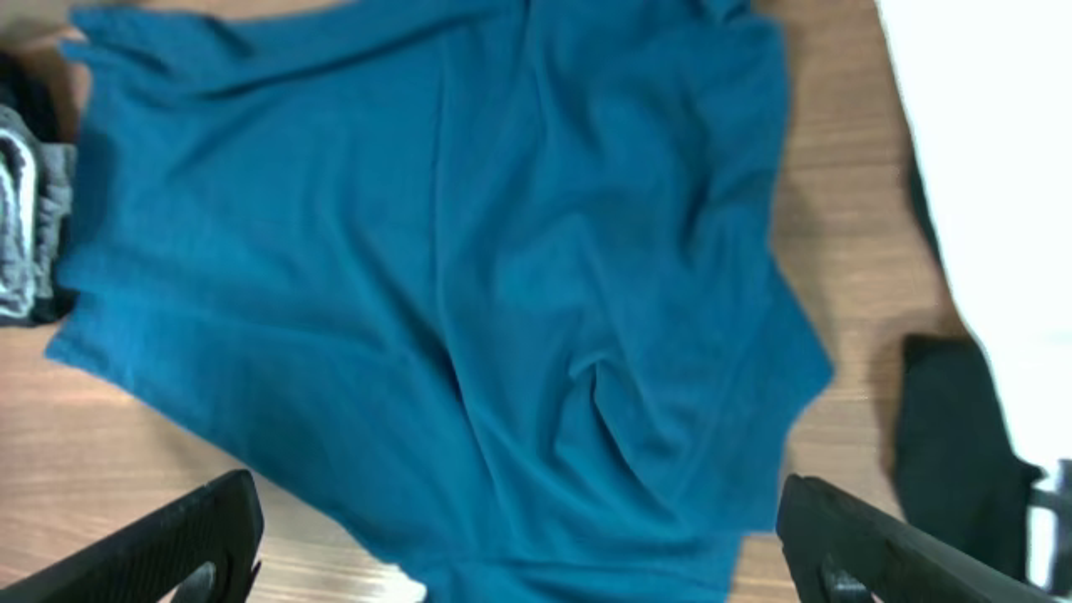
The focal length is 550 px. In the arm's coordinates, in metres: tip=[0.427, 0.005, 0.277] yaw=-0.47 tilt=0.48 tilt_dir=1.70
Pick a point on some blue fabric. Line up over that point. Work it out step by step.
Blue fabric: at (419, 267)
Where the gripper would land: (646, 345)
Offset right in the image ≈ -0.179 m
Offset up in the image ≈ 0.049 m
Image right, in the arm's axes = (cos(yaw), sin(yaw)) = (cos(-0.47), sin(-0.47)) = (0.892, -0.453)
Image up, in the arm's axes = (-sin(yaw), cos(yaw)) = (0.453, 0.892)
Move = offset right × image right + offset up × image up = -0.179 × (0.892, -0.453) + 0.049 × (0.453, 0.892) = (-0.137, 0.125) m
Goal = tip + move = (0.427, 0.005) + (-0.137, 0.125) = (0.290, 0.130) m
Length of the move = √((-0.137)² + 0.125²) = 0.185 m
Lined up before moving (within 0.02 m)? 0.185 ≥ 0.02, so no
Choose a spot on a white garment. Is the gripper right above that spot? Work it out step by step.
White garment: at (980, 51)
Where the gripper would land: (646, 345)
Offset right in the image ≈ 0.176 m
Offset up in the image ≈ 0.166 m
Image right, in the arm's axes = (cos(yaw), sin(yaw)) = (cos(-0.47), sin(-0.47)) = (0.892, -0.453)
Image up, in the arm's axes = (-sin(yaw), cos(yaw)) = (0.453, 0.892)
Move = offset right × image right + offset up × image up = 0.176 × (0.892, -0.453) + 0.166 × (0.453, 0.892) = (0.232, 0.068) m
Goal = tip + move = (0.427, 0.005) + (0.232, 0.068) = (0.659, 0.073) m
Length of the move = √(0.232² + 0.068²) = 0.242 m
Lined up (within 0.02 m)? 0.242 ≥ 0.02, so no
